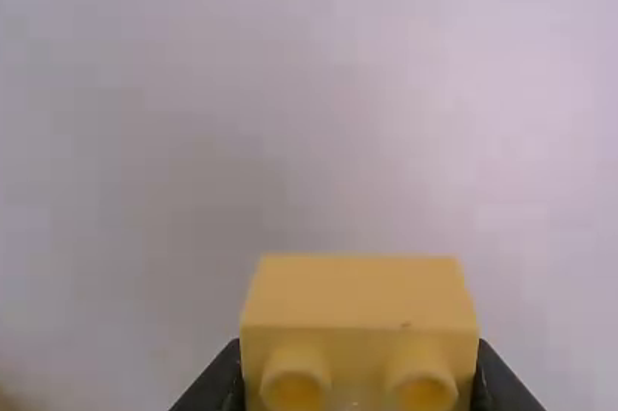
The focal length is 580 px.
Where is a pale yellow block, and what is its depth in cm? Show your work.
Position in the image: (358, 343)
Edge pixels: (245, 383), (470, 385)
Span in pixels = √((470 − 245)² + (385 − 383)²) = 225 px
Actual span ≈ 3.1 cm
Distance = focal length × actual span / span in pixels = 580 × 3.1 / 225 = 8.0 cm
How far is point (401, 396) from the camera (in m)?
0.077
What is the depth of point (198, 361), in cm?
20.2
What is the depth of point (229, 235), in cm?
19.7
